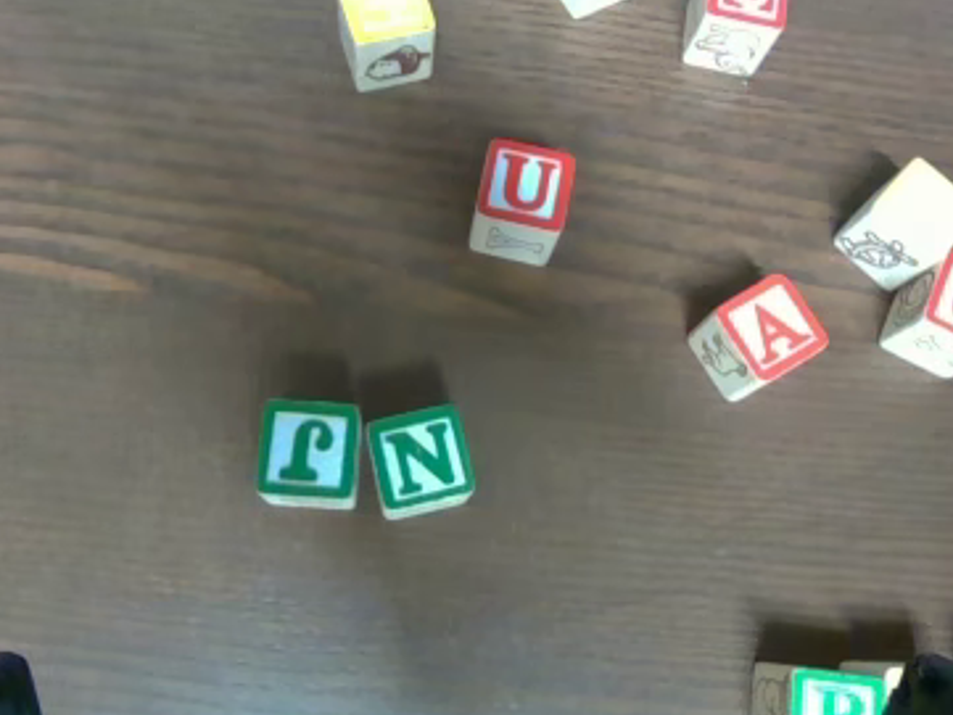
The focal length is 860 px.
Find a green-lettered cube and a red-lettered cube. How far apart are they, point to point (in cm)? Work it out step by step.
Green-lettered cube: at (310, 428), depth ≈ 26.8 cm
Red-lettered cube: at (756, 339), depth ≈ 28.5 cm
Offset across the image ≈ 14.8 cm
Depth offset = 28.5 - 26.8 = 1.7 cm
Straight-line distance = sqrt(offset across the image^2 + depth offset^2) = sqrt(14.8^2 + 1.7^2) = 14.9 cm
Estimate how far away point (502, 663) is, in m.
0.285
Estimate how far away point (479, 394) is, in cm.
30.5
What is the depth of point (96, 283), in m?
0.304
